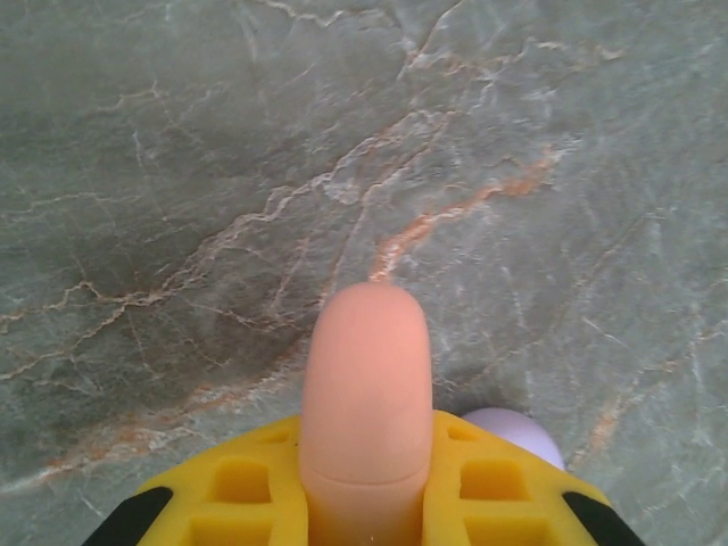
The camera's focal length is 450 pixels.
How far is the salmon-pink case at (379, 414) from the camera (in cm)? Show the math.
True size ≈ 2.0 cm
Edge pixels: (302, 414), (432, 414)
Size in the image = 432 - 302 = 130 px
Distance = focal length · true size / size in the image = 450 · 2.0 / 130 = 6.9 cm
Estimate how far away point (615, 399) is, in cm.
17.3
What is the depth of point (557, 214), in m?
0.158
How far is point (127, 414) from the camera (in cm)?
10.3
